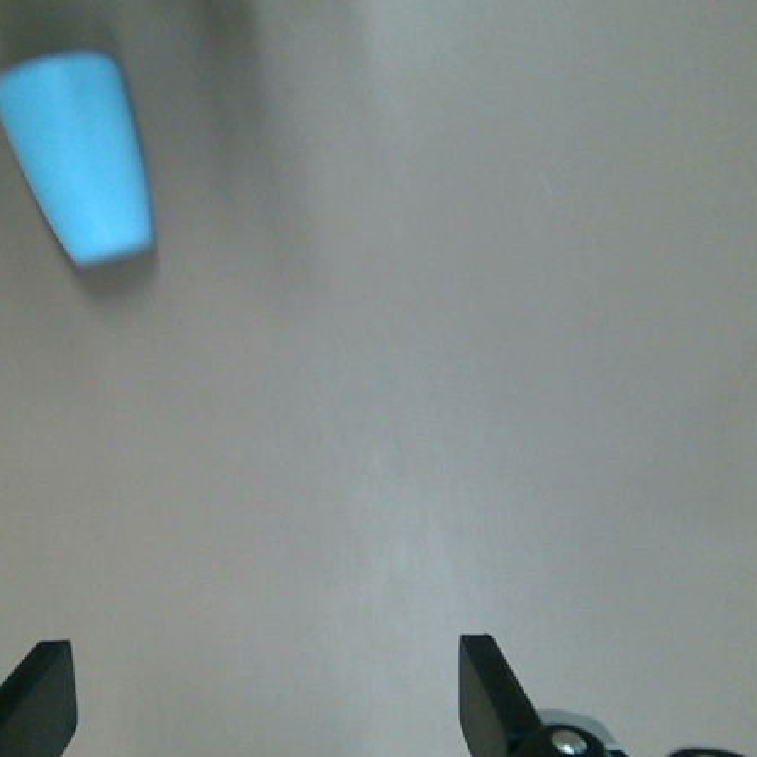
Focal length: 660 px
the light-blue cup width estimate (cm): 7.0
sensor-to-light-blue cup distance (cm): 37.5
